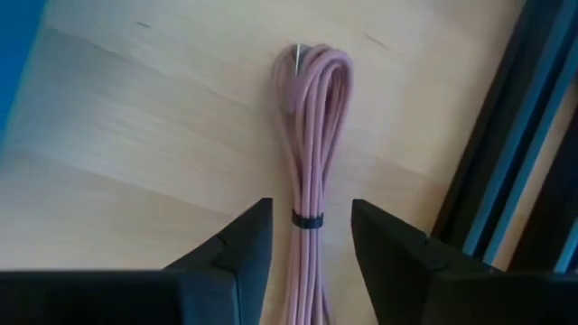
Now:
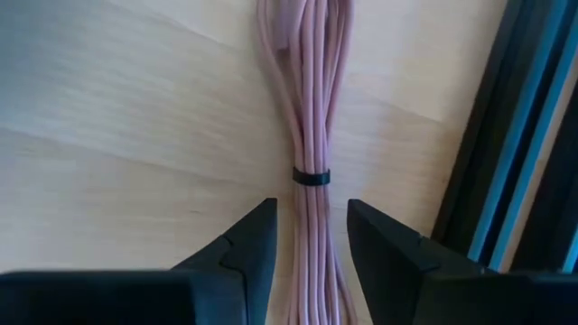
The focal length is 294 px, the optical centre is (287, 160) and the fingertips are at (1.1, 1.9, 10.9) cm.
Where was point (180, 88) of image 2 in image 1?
[198, 137]
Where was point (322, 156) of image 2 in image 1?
[317, 204]
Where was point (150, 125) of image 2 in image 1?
[170, 164]
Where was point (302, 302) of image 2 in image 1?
[291, 319]
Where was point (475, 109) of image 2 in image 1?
[459, 166]
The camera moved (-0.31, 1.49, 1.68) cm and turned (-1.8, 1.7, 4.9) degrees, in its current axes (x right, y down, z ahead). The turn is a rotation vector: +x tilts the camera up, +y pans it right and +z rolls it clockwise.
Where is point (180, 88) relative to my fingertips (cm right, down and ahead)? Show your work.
Match in image 1: (198, 137)
Lens distortion: small
Corrected for the turn = (198, 137) rotated by (1.8, -1.7, -4.9) degrees = (186, 136)
Parallax in y = 136 − 88 = 48 px
Pixels from centre = 136 − 160 = -24 px
Depth = (focal length × move down − pixels from centre × move ahead) / parallax = (294 × 1.49 − (-24) × 1.68) / 48 = (438.06 − (-40.32)) / 48 = 478.38 / 48 = 10.0 cm
Right of the camera = (x − centre x) × depth / focal length = (180 − 287) × 10.0 / 294 = -3.6 cm
Down from the camera = (y − centre y) × depth / focal length = (88 − 160) × 10.0 / 294 = -2.4 cm
Offset = (right, down, depth) − fingertips = (-3.6, -2.4, 10.0) − (1.1, 1.9, 10.9) = (-4.7, -4.3, -0.9) cm
Between the fingers? no
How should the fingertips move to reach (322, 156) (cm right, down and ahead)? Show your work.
Match in image 1: (317, 204)
Lens distortion: small
Corrected for the turn = (317, 204) rotated by (1.8, -1.7, -4.9) degrees = (311, 192)
Parallax in y = 192 − 156 = 36 px
Pixels from centre = 192 − 160 = 32 px
Depth = (focal length × move down − pixels from centre × move ahead) / parallax = (294 × 1.49 − 32 × 1.68) / 36 = (438.06 − 53.76) / 36 = 384.3 / 36 = 10.7 cm
Right of the camera = (x − centre x) × depth / focal length = (322 − 287) × 10.7 / 294 = 1.3 cm
Down from the camera = (y − centre y) × depth / focal length = (156 − 160) × 10.7 / 294 = -0.1 cm
Offset = (right, down, depth) − fingertips = (1.3, -0.1, 10.7) − (1.1, 1.9, 10.9) = (0.2, -2.0, -0.2) cm
Between the fingers? no
